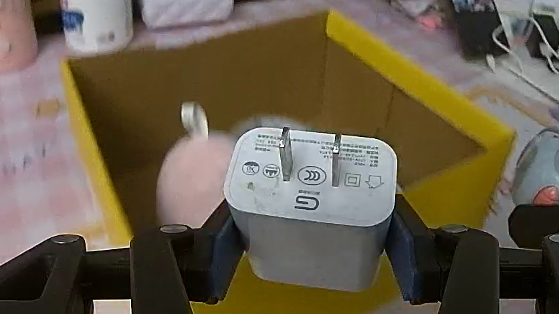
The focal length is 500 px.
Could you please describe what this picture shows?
A black gripper holds a white two-pronged plug charger in front of an open yellow-edged box containing a pale pink object, on a pink and white checked surface.
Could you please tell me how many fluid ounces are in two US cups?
16 fluid ounces
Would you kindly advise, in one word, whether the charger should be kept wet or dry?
Dry
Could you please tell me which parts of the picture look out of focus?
The background, including the box
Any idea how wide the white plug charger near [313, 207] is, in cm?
3.9 centimeters
